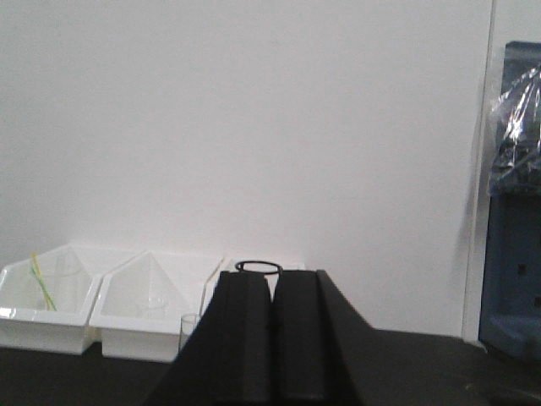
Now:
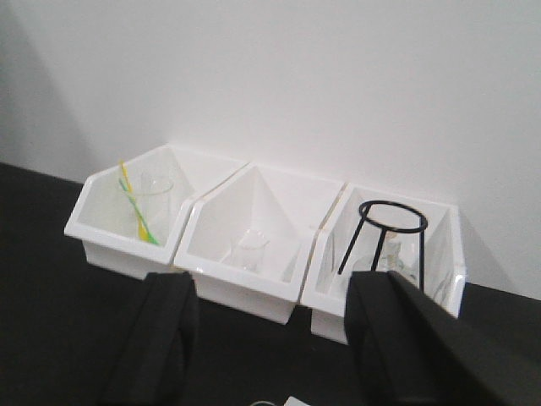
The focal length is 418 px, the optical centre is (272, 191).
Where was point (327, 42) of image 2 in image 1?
[200, 155]
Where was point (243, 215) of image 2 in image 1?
[142, 293]
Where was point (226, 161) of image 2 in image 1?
[124, 252]
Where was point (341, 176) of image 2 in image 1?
[220, 252]
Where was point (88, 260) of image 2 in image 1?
[1, 344]
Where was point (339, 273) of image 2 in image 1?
hidden
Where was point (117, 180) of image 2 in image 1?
[30, 269]
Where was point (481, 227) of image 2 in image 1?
hidden
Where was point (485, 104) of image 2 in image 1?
[308, 190]
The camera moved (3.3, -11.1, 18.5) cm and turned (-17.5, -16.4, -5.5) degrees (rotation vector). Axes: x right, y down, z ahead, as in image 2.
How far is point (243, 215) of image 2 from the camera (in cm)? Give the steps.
In image 1: (142, 293)
Lens distortion: small
Corrected for the turn = (142, 293) rotated by (17.5, 16.4, 5.5) degrees = (265, 155)
Parallax in y = 155 − 215 = -60 px
Pixels from centre = 155 − 191 = -36 px
Depth = (focal length × move down − pixels from centre × move ahead) ÷ parallax = (418 × (-11.1) − (-36) × 18.5) ÷ (-60) = (-4639.8 − (-666)) ÷ (-60) = -3973.8 ÷ (-60) = 66.2 cm
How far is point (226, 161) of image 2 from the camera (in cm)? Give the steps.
In image 1: (124, 252)
Lens distortion: small
Corrected for the turn = (124, 252) rotated by (17.5, 16.4, 5.5) degrees = (251, 115)
Parallax in y = 115 − 161 = -46 px
Pixels from centre = 115 − 191 = -76 px
Depth = (focal length × move down − pixels from centre × move ahead) ÷ parallax = (418 × (-11.1) − (-76) × 18.5) ÷ (-46) = (-4639.8 − (-1406)) ÷ (-46) = -3233.8 ÷ (-46) = 70.3 cm
